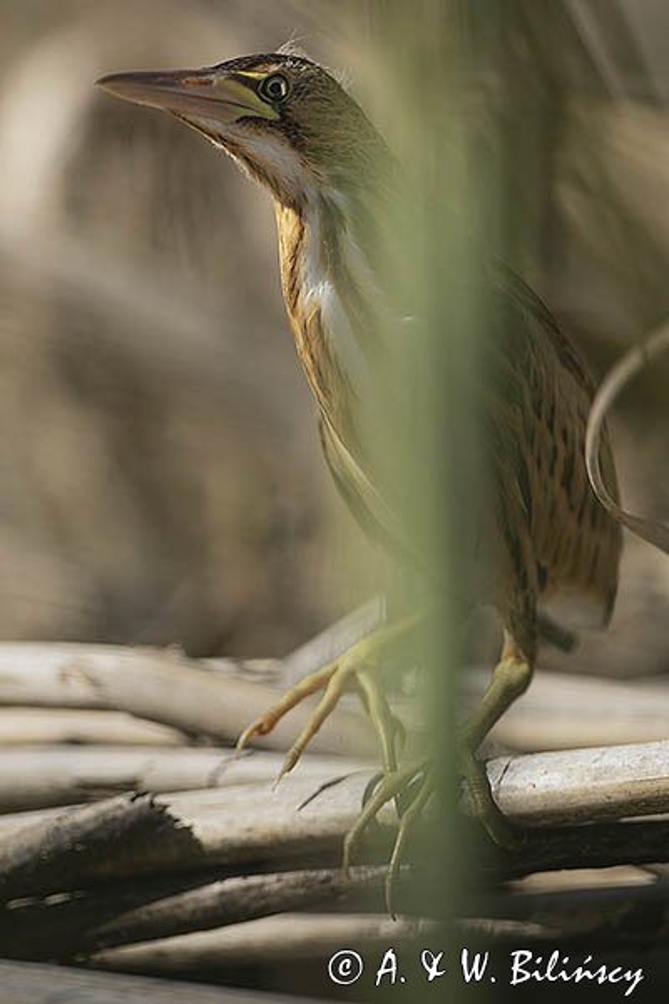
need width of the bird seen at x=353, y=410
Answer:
approximately 3.2 inches
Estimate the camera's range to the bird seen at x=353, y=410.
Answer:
approximately 33.1 inches
